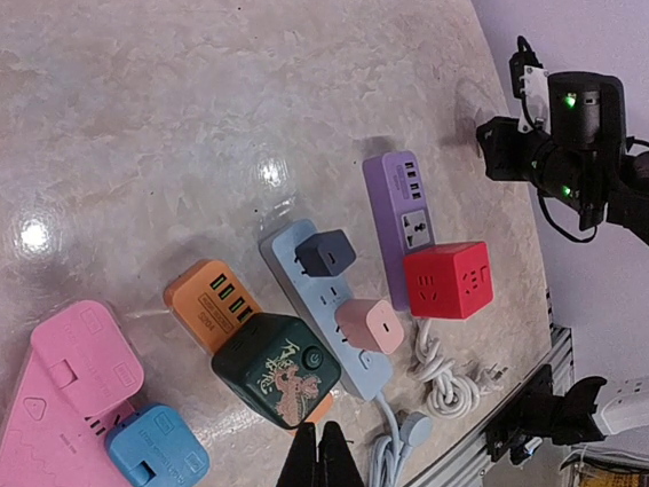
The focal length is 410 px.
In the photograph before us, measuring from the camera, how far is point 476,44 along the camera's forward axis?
1.842 ft

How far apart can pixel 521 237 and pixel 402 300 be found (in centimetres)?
29.7

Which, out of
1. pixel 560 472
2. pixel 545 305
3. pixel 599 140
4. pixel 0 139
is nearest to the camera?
pixel 0 139

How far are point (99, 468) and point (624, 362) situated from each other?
2.683 ft

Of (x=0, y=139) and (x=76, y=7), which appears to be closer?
(x=0, y=139)

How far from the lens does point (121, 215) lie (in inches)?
10.62

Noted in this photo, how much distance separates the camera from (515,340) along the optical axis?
0.550m

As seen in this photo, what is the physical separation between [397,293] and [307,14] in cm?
30.4

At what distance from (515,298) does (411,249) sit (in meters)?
0.272

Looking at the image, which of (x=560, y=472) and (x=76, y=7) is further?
(x=560, y=472)

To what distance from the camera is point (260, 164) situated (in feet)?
1.106

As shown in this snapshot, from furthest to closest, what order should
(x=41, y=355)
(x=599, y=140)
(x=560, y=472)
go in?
1. (x=560, y=472)
2. (x=599, y=140)
3. (x=41, y=355)

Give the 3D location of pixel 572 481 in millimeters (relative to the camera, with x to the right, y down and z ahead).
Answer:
(577, 550, 700)

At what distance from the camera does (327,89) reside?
384mm

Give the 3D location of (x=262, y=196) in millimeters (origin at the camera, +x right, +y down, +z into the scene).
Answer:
(-52, -39, 336)

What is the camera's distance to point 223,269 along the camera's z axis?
0.280 meters

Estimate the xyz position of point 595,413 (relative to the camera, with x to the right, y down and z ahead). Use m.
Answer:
(0.359, 0.224, 0.418)

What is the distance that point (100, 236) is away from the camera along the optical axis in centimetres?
26.0

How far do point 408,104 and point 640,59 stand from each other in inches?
16.14

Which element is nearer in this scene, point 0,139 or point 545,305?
point 0,139

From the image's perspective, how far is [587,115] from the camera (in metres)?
0.279

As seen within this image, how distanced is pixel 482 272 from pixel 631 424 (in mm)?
332

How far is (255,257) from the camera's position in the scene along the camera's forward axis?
0.328 m
